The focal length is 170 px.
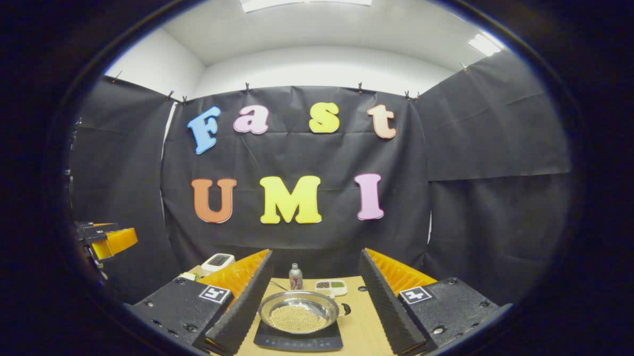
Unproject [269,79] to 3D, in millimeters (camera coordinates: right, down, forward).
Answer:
(-417, -995, 1246)

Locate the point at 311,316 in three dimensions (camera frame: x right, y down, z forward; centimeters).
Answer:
(-2.1, 57.3, 43.3)

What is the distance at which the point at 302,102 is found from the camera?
3.770ft

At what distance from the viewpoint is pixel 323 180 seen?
3.385 ft

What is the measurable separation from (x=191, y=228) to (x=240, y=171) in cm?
57.3

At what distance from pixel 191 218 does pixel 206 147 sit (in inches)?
22.49

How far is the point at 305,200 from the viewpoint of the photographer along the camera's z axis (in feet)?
3.283

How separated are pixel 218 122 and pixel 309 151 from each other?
748 mm

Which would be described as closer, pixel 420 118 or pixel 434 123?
pixel 434 123

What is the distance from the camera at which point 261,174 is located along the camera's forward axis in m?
1.031

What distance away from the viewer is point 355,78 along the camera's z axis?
4.124ft

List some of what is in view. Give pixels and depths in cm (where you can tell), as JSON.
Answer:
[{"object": "pot", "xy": [298, 312], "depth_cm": 45.3}, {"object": "toaster", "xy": [215, 263], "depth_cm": 65.7}, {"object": "induction cooktop", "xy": [299, 339]}, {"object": "white tray", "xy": [331, 286], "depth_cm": 70.9}, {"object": "bottle", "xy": [295, 276], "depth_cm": 66.3}, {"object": "worktop", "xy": [359, 334]}]

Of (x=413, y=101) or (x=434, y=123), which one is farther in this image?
(x=413, y=101)

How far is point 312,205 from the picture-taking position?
0.994 m

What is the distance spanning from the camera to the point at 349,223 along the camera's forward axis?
0.962m

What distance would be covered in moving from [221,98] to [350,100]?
104.2cm

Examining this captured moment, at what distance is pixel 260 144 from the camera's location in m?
1.066
